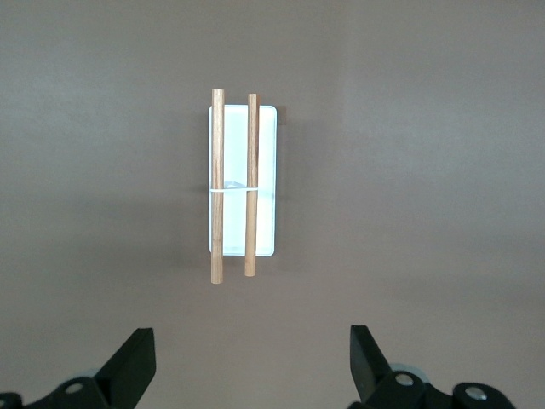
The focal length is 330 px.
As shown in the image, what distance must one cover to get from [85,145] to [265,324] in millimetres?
418

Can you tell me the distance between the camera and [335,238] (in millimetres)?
546

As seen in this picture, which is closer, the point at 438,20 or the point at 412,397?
the point at 412,397

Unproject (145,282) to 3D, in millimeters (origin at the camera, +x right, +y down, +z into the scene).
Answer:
(-220, 126, 557)

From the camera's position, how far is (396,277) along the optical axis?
0.556 m

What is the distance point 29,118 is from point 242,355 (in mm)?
524

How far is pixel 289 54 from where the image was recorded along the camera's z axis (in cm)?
50.8

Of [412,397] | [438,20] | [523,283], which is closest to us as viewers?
[412,397]

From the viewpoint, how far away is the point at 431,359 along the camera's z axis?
1.889 feet

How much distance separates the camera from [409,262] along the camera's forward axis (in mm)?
552

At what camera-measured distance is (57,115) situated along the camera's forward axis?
0.520 meters

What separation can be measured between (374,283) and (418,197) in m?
0.161

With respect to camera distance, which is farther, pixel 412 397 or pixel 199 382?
pixel 199 382

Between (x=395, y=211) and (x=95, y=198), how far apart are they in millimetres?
492

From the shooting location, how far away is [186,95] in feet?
1.693

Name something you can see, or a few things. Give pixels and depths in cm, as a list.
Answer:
- rack [265,182]: 52.8 cm

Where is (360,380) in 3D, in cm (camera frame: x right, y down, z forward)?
(3.4, 6.8, 12.9)

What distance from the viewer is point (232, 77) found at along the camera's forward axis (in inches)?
20.18
